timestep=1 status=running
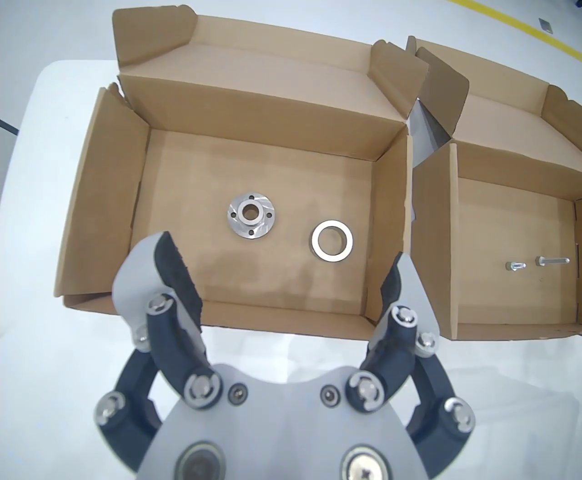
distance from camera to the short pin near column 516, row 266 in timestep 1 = 28 centimeters
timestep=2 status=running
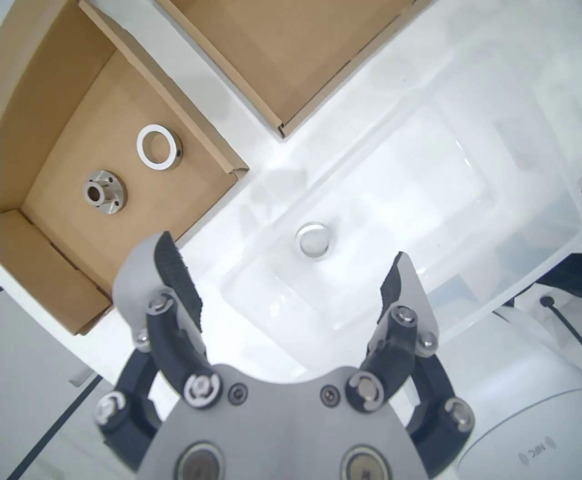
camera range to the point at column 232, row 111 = 24 centimeters
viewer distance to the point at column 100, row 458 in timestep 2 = 44 centimeters
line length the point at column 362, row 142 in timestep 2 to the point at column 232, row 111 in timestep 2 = 15 centimeters
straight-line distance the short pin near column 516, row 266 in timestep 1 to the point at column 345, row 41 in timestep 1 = 45 centimeters
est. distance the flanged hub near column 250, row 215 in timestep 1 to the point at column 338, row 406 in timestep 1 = 23 centimeters
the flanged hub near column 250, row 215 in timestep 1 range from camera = 26 centimeters
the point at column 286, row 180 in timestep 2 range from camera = 26 centimeters
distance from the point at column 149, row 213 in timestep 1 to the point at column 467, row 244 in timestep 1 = 42 centimeters
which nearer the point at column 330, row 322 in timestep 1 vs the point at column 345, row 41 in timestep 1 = the point at column 330, row 322 in timestep 1
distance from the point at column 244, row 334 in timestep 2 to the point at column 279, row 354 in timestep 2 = 7 centimeters
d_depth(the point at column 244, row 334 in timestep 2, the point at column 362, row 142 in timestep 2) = 9 centimeters
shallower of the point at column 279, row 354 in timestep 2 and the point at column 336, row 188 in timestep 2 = the point at column 336, row 188 in timestep 2
